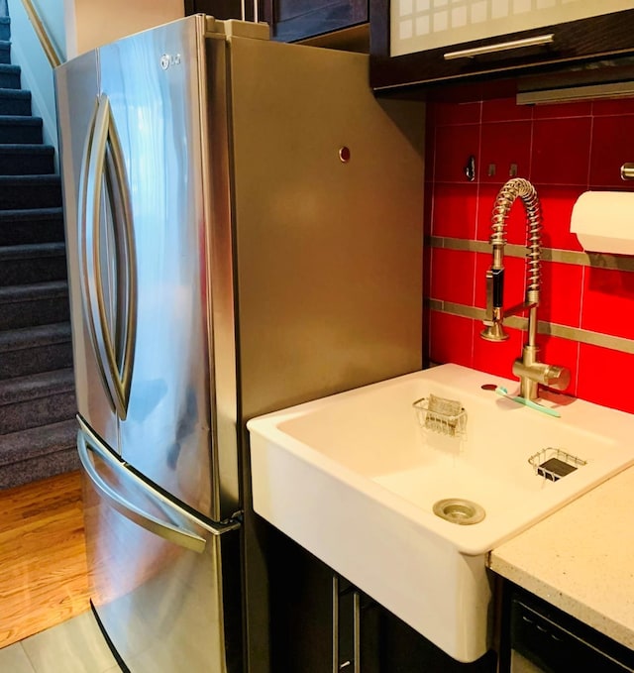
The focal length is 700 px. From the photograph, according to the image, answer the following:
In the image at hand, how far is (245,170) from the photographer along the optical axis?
131cm

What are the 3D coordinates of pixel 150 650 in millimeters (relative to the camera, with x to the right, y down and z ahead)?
(-427, 803, 1796)

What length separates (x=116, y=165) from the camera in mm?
1513

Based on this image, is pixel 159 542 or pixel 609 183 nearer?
pixel 609 183

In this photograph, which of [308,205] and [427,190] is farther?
[427,190]

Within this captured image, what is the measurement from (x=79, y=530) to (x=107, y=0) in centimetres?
183

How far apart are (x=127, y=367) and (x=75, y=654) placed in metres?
0.97

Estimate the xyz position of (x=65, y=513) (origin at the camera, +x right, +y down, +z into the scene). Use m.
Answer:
(-0.98, 0.69, 2.75)

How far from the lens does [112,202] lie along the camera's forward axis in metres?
1.56

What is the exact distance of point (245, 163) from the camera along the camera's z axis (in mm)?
1303

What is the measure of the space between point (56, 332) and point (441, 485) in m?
2.39

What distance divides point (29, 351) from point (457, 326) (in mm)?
2270

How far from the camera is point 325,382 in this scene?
155cm

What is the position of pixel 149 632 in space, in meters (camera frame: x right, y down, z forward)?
(-0.43, 0.75, 1.78)

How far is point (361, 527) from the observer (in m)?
1.14

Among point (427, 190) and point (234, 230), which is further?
point (427, 190)

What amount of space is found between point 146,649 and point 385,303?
1086 mm

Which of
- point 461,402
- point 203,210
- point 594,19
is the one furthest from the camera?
point 461,402

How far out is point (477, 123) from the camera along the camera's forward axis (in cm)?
158

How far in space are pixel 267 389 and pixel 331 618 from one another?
469mm

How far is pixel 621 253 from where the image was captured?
4.20 feet

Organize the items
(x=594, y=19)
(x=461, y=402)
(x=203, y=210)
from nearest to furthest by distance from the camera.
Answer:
(x=594, y=19)
(x=203, y=210)
(x=461, y=402)

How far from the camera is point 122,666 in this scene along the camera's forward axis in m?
1.96
